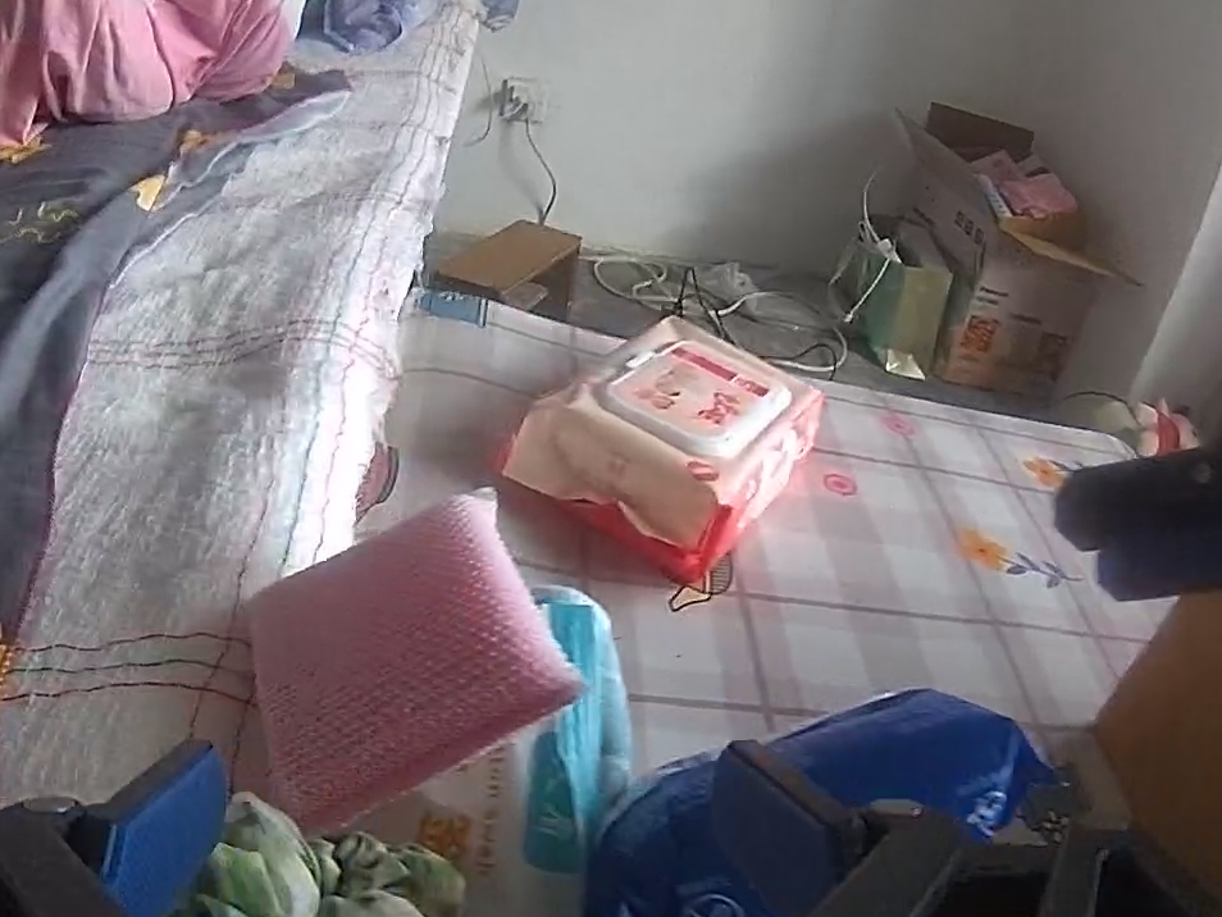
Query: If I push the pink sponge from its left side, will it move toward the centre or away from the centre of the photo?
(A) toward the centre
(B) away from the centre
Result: (A)
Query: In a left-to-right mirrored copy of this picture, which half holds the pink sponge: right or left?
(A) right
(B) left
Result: (A)
